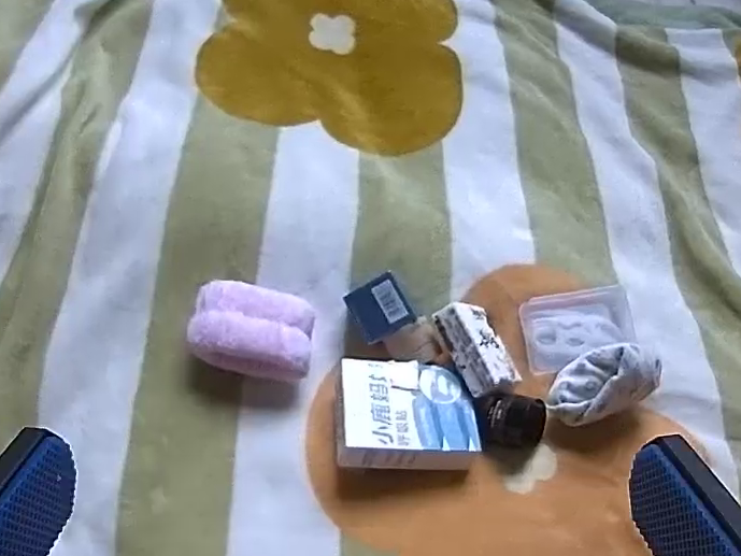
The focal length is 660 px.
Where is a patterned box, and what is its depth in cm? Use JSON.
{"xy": [474, 347], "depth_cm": 41.0}
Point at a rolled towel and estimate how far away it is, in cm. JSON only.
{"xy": [248, 331], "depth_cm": 40.6}
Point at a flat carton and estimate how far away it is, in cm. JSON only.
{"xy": [404, 428], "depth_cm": 38.5}
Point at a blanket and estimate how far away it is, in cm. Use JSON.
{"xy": [96, 259], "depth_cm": 44.1}
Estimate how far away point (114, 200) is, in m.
0.458
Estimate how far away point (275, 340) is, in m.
0.408
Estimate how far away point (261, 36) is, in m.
0.588
